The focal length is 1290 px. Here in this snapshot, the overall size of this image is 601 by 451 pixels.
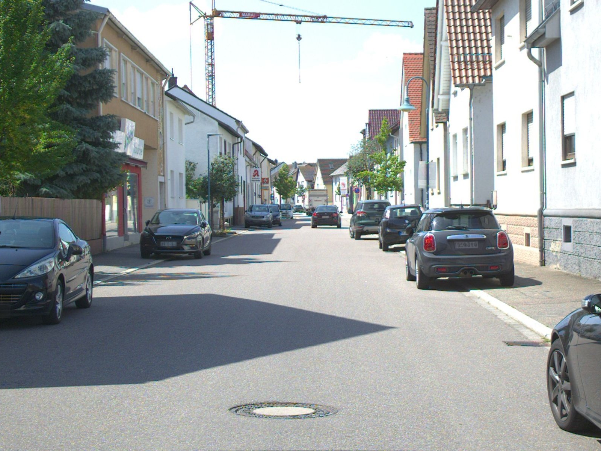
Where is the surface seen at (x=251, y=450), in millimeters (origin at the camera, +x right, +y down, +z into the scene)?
(-295, 1359, 7821)

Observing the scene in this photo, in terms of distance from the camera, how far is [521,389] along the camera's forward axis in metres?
10.6

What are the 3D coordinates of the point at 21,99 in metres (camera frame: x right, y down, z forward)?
(-6.01, -2.70, 27.77)

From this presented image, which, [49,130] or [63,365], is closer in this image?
[63,365]

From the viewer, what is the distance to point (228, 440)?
8179 millimetres

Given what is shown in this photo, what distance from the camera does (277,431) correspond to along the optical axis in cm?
856

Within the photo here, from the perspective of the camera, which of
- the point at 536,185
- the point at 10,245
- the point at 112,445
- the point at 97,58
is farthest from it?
the point at 97,58

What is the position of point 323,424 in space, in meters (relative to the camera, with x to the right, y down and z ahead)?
(0.16, 1.35, 8.83)

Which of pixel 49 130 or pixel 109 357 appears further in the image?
pixel 49 130

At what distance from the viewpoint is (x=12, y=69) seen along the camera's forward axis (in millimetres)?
27531

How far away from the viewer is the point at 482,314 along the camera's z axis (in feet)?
58.8

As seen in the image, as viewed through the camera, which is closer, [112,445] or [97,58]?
[112,445]

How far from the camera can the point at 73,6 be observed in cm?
3450

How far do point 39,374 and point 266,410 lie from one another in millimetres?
3133

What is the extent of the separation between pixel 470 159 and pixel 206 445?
120 ft

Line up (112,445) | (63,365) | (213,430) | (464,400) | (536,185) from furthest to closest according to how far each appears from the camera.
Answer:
1. (536,185)
2. (63,365)
3. (464,400)
4. (213,430)
5. (112,445)

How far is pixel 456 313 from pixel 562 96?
34.1ft

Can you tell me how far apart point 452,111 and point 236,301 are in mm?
29268

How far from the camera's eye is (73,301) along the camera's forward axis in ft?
57.0

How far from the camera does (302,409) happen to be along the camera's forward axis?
957 centimetres

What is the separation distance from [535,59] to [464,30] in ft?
35.2

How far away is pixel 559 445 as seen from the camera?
8.21 metres

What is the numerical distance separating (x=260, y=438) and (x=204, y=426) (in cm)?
63
